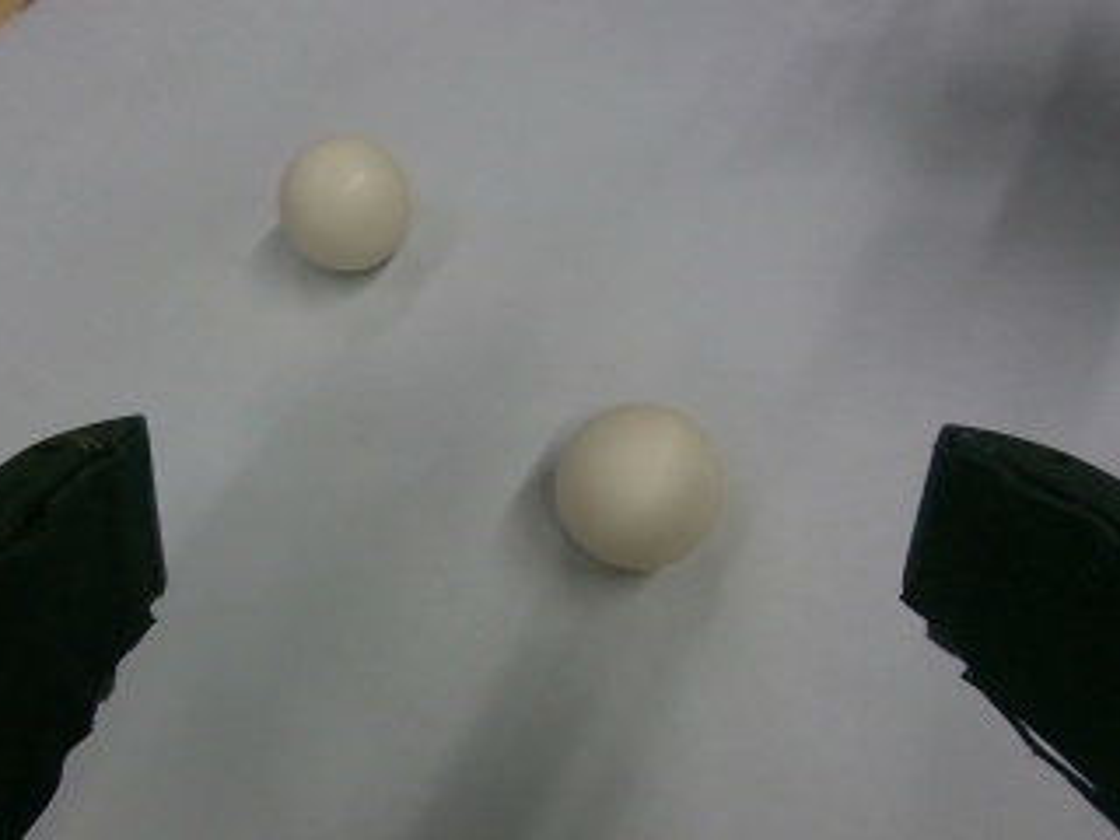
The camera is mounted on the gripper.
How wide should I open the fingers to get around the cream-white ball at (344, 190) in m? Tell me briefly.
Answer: Roughly 0.037 meters.
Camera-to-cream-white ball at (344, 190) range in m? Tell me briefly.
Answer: Roughly 0.216 meters from the viewpoint.
